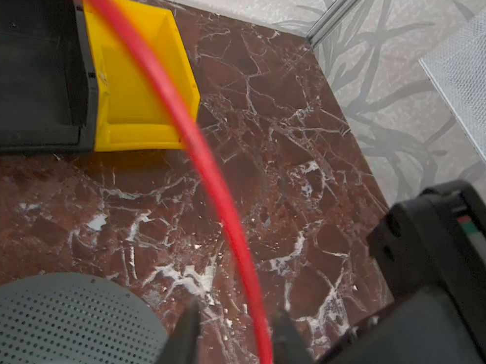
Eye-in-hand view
<question>To aim the TCP right at the grey round spool, is that up or down in the image?</question>
<answer>down</answer>
<question>distance left right from fingers to the grey round spool, in inches?</question>
<answer>left 4.9 inches</answer>
